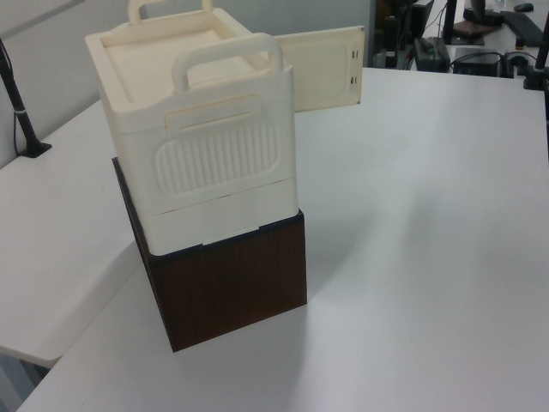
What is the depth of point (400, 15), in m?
0.982
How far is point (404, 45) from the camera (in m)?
1.094
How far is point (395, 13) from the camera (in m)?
0.984
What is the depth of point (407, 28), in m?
1.069
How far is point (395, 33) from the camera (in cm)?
97.2
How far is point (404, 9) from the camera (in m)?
1.003
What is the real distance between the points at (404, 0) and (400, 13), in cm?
2.4
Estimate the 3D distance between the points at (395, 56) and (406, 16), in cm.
7.4
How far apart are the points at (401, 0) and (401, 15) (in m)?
0.030
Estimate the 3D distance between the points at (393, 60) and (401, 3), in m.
0.106
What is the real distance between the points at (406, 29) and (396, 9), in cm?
10.3
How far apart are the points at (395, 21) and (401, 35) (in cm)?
4.5
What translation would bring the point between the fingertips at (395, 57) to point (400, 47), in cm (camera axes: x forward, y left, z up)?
2.9, -1.6, 2.8
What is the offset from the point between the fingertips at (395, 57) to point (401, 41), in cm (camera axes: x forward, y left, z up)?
2.0, -1.7, 3.8
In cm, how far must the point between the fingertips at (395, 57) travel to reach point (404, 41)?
4.7
